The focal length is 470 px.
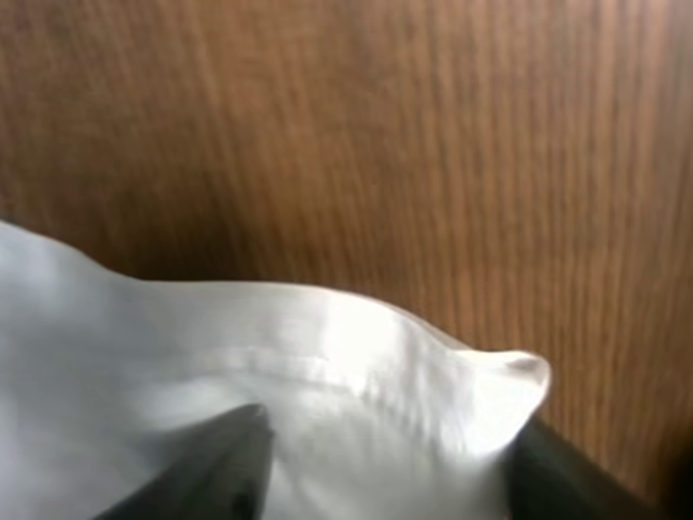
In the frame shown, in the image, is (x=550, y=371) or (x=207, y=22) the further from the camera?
(x=550, y=371)

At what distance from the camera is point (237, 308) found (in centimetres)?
8.3

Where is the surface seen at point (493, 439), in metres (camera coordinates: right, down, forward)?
(0.027, 0.032, 0.083)

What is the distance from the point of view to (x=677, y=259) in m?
0.081

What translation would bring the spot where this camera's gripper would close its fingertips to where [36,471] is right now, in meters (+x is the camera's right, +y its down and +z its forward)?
(-0.069, 0.008, 0.004)

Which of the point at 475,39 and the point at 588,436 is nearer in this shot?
the point at 475,39

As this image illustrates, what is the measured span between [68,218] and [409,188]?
58 mm

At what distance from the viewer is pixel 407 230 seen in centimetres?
8.1

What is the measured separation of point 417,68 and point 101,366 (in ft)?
0.247

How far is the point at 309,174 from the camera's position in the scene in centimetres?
7.8

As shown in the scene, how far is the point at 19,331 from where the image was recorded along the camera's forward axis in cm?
8.7

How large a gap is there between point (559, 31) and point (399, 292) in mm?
50

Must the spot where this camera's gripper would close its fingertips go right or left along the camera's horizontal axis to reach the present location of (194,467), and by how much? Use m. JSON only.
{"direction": "left", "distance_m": 0.029}

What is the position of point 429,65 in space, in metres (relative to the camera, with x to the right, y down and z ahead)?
(0.013, -0.030, 0.071)

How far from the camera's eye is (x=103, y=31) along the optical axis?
0.071 metres

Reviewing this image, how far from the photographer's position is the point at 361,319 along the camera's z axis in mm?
82

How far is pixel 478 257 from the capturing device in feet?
0.270

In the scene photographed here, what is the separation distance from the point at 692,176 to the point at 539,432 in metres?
0.051

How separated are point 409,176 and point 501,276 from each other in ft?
0.082

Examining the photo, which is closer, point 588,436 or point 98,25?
point 98,25

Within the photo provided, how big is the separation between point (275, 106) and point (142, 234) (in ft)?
0.105

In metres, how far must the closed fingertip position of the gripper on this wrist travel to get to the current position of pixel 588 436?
0.045

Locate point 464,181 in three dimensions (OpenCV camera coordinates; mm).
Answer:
(20, -13, 78)

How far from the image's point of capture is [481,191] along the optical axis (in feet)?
0.258
